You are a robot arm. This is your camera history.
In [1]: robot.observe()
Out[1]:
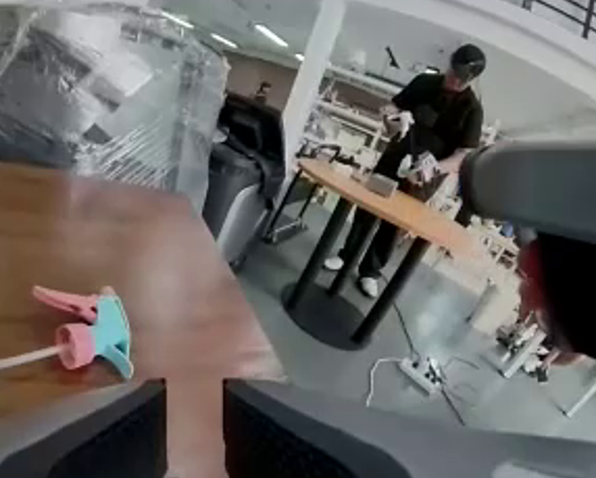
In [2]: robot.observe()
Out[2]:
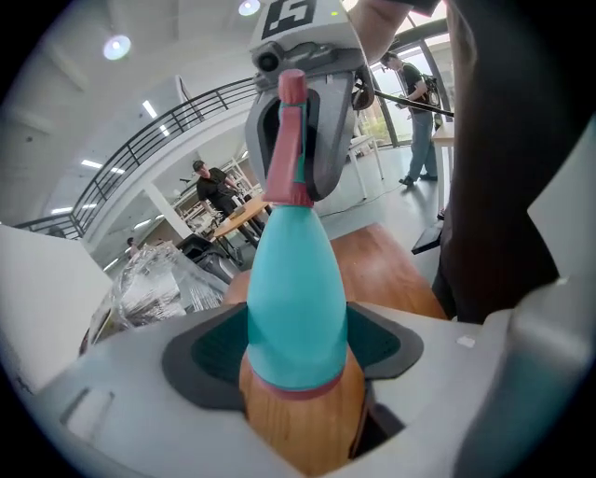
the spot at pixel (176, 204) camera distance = 2.93 m
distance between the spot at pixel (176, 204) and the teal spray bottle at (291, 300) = 4.30 m
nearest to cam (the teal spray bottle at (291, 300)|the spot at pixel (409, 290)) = the teal spray bottle at (291, 300)
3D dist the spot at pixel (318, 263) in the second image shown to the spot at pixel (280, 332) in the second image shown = 0.04 m
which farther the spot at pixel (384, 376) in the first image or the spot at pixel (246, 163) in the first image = the spot at pixel (384, 376) in the first image
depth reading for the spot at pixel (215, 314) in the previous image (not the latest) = 0.31 m
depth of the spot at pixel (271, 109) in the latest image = 0.10 m
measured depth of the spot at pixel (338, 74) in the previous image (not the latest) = 3.83 m
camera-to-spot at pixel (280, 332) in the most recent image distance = 0.06 m
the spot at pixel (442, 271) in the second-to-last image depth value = 3.89 m
